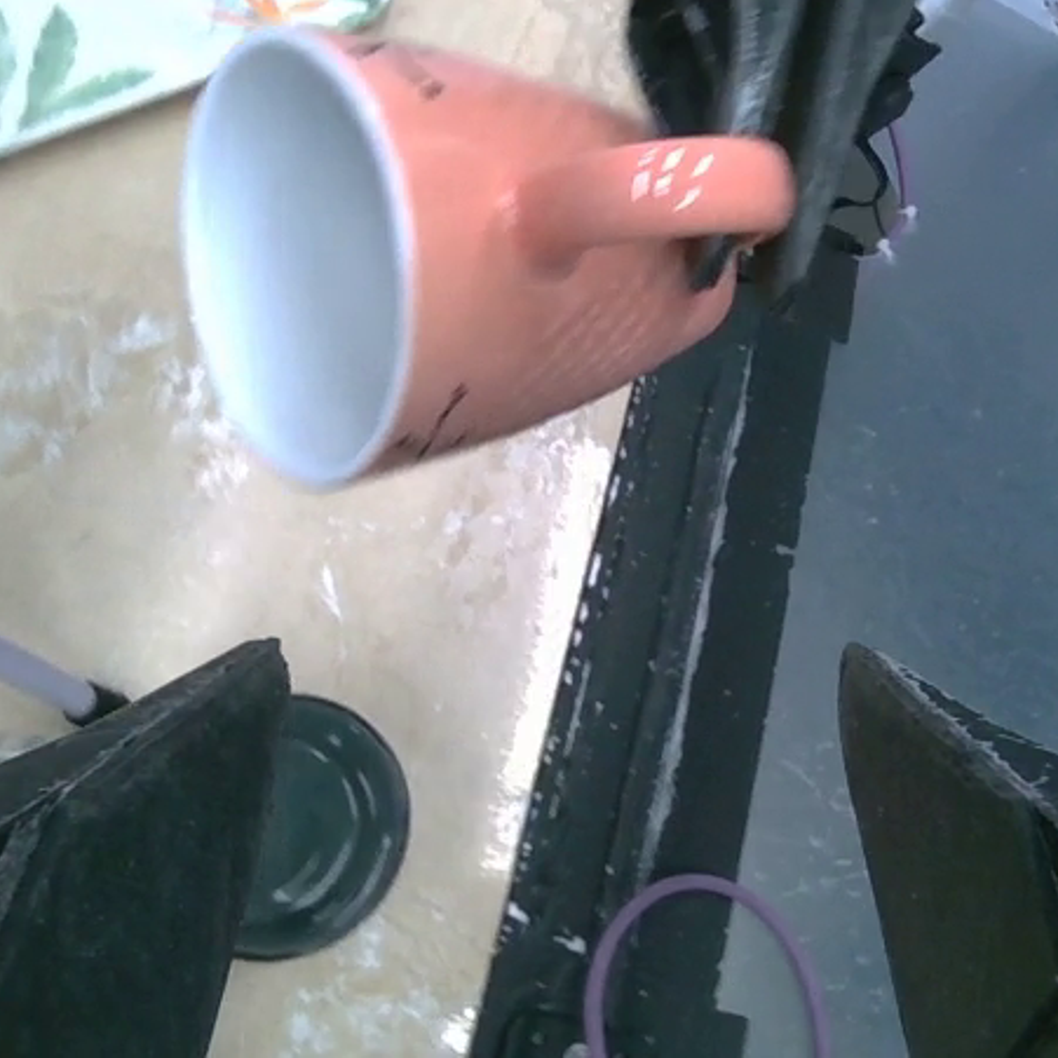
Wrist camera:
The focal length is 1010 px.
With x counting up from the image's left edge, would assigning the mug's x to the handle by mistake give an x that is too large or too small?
too small
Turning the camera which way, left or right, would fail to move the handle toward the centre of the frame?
left
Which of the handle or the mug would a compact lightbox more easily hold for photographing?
the handle
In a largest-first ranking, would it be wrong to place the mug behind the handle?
yes
